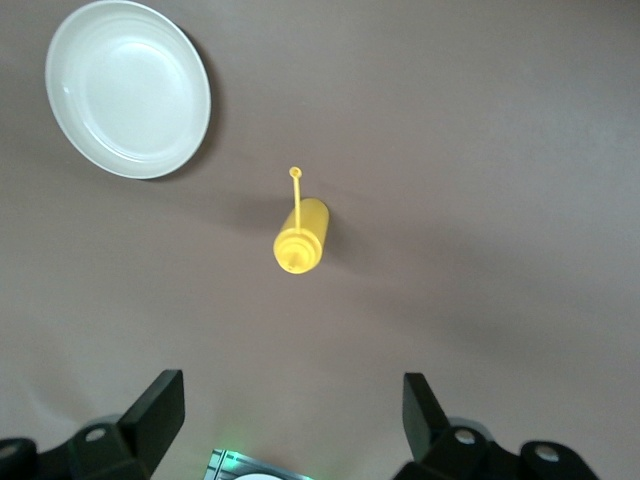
[request] from the fingertips, is the yellow squeeze bottle under 100 mm away
[reply] No
